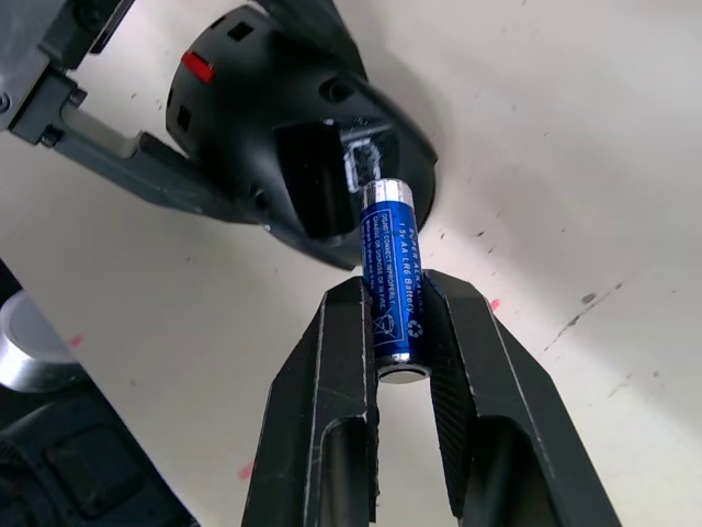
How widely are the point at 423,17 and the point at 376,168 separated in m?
0.063

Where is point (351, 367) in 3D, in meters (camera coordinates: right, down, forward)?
(0.000, 0.016, 0.065)

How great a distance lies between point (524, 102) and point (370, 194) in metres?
0.074

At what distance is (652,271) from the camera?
130 millimetres

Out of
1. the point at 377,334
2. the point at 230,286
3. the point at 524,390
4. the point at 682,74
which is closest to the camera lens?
the point at 524,390

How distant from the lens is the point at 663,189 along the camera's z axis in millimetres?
130

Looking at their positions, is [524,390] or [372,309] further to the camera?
[372,309]

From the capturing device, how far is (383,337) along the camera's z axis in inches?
3.32

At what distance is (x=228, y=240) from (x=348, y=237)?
0.056m

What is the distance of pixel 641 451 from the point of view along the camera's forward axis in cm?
13.0

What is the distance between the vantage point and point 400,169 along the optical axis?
0.137 metres

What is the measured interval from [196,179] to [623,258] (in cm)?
13.9

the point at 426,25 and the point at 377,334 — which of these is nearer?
the point at 377,334

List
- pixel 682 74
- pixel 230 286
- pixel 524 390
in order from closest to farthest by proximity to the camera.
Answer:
pixel 524 390, pixel 682 74, pixel 230 286

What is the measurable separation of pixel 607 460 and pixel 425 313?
0.310 ft

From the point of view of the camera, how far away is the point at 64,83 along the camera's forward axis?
0.111 meters

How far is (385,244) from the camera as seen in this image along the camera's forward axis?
0.311 ft

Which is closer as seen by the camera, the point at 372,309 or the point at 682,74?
the point at 372,309

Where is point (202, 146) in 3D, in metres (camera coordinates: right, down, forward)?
(-0.051, -0.039, 0.148)

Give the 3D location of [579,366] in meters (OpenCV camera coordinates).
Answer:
(0.074, 0.034, 0.135)

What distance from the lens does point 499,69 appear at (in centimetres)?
14.4

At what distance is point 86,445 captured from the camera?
0.291 m

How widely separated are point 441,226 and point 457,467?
0.095 metres
